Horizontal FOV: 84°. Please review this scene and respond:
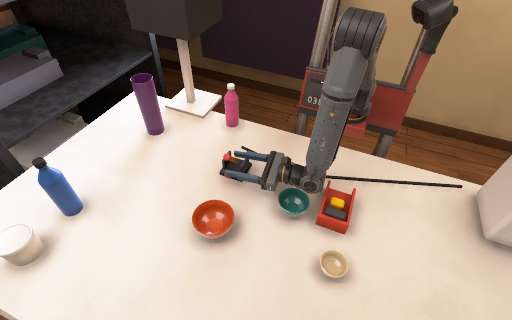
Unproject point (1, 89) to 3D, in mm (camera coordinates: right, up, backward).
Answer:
(-1007, 279, -1120)

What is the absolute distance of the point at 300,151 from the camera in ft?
3.673

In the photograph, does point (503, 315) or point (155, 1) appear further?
point (155, 1)

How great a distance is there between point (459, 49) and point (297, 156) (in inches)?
67.85

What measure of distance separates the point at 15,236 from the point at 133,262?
306 mm

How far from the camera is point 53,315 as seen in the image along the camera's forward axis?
686mm

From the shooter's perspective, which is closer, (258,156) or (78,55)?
(258,156)

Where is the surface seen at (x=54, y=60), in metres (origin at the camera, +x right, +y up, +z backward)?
(-0.911, 0.450, -1.280)

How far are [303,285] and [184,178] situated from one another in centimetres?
52.8

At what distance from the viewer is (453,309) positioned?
0.723 meters

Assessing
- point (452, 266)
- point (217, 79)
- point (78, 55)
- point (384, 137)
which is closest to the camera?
point (452, 266)

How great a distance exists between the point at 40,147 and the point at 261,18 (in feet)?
5.431

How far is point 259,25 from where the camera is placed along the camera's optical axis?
2.162 meters

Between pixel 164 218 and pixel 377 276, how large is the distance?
644 millimetres

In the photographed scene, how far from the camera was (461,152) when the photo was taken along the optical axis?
2278 millimetres

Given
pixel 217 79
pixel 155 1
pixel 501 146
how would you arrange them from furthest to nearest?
pixel 217 79, pixel 501 146, pixel 155 1

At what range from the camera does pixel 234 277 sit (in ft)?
2.504

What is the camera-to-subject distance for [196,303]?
71.5 cm

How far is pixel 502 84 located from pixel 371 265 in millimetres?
2067

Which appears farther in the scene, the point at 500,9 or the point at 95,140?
the point at 500,9

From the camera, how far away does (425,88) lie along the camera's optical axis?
7.356ft

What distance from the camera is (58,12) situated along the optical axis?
1638 millimetres

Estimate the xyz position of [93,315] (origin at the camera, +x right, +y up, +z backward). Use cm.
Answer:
(-39.5, -37.8, -68.8)
